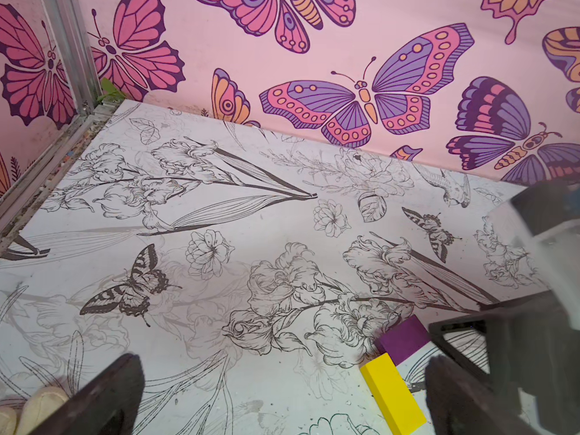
Q1. Next, the distance between the purple block seen at 401,340 and the yellow rectangular block seen at 404,416.
A1. 6.6 centimetres

Q2. Which of the purple block seen at 401,340 or the yellow rectangular block seen at 404,416 is the shorter distance from the camera?
A2. the yellow rectangular block

Q3. What's the actual width across the yellow rectangular block seen at 404,416?
A3. 3.3 centimetres

